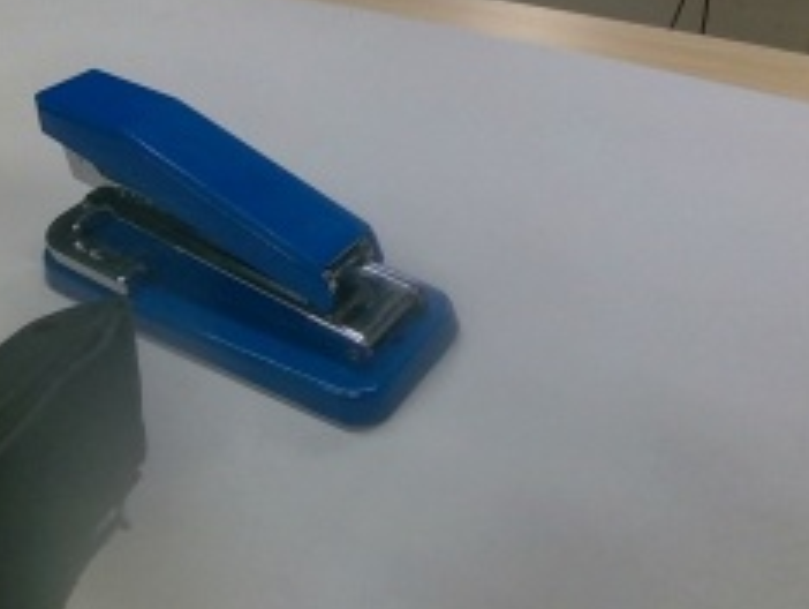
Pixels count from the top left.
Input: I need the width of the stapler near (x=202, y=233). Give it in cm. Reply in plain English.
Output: For the stapler near (x=202, y=233), the width is 5.7 cm.
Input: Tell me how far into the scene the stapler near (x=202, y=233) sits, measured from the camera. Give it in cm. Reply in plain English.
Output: Looking through the camera, the stapler near (x=202, y=233) is about 21.5 cm away.
